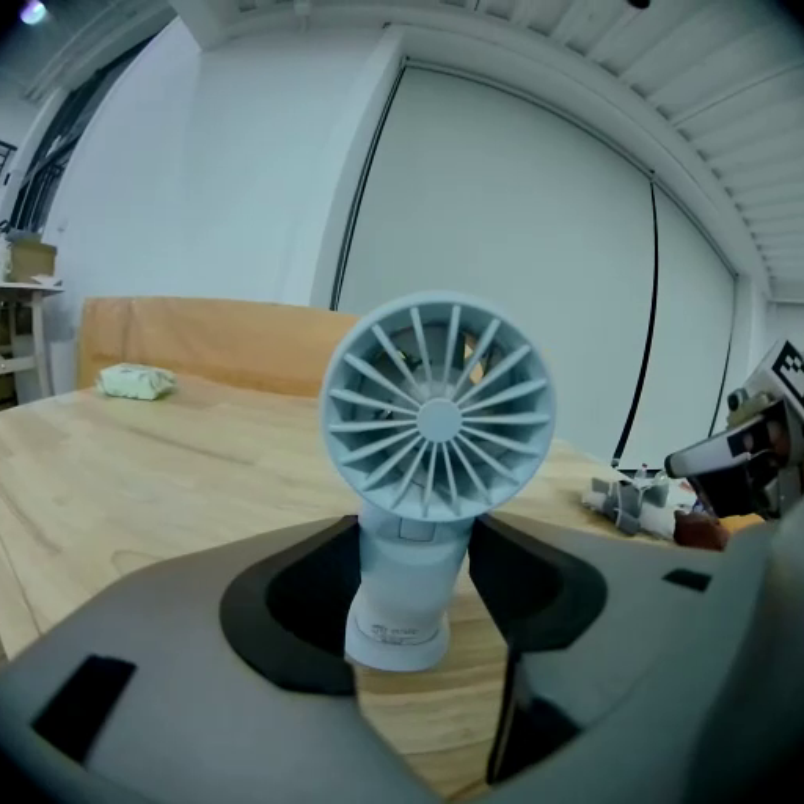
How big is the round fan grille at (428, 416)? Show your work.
Actual span ≈ 6.8 cm
Edge pixels: (355, 490), (516, 329)
Span in the image = √((516 − 355)² + (490 − 329)²) = 228 px
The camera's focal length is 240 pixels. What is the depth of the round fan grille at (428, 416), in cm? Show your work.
Depth = focal length × actual span / span in the image = 240 × 6.8 / 228 = 7.2 cm
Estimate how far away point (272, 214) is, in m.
0.602
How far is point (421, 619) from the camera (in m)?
0.088
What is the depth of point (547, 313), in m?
0.991
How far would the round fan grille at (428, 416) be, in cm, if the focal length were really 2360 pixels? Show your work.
Depth = focal length × actual span / span in the image = 2360 × 6.8 / 228 = 70.4 cm
